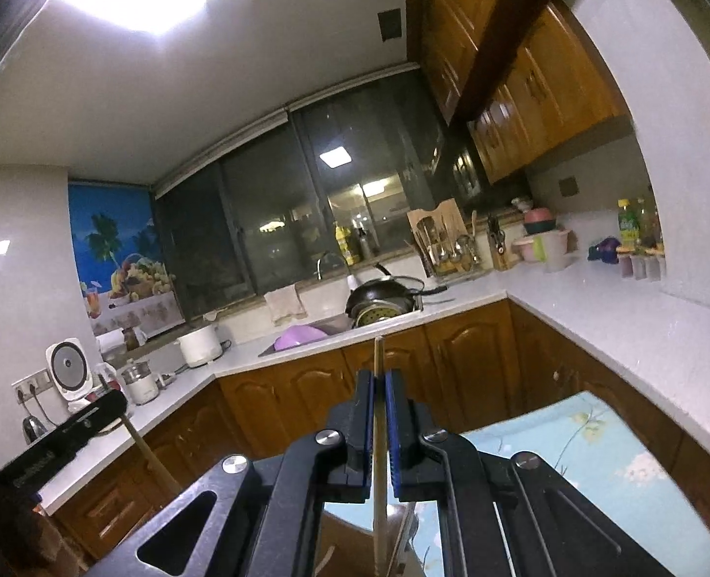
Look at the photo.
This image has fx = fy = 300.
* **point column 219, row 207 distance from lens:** 2.038 m
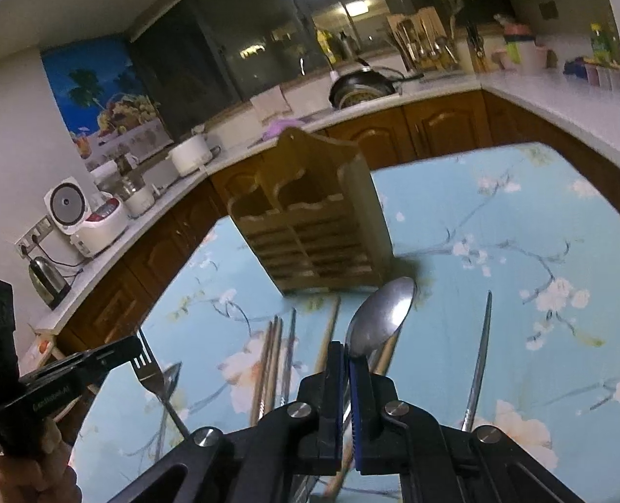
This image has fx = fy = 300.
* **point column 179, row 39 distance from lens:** 1.748 m
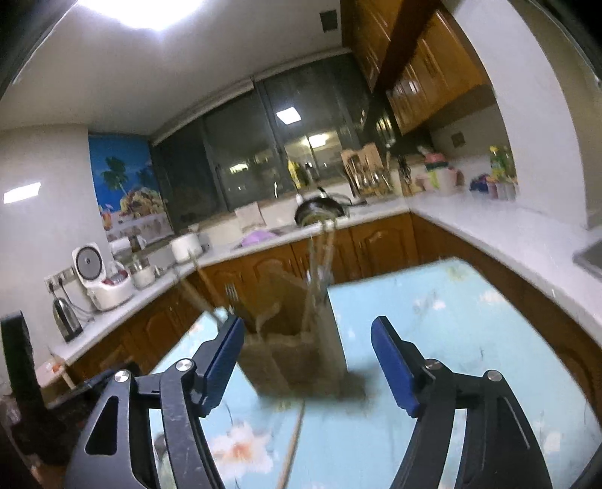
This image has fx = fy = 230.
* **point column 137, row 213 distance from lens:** 1.731 m
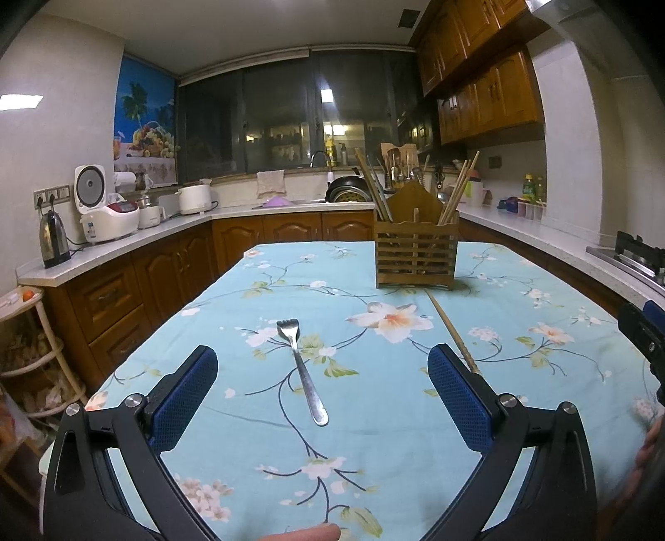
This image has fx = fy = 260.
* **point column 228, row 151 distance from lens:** 2.030 m
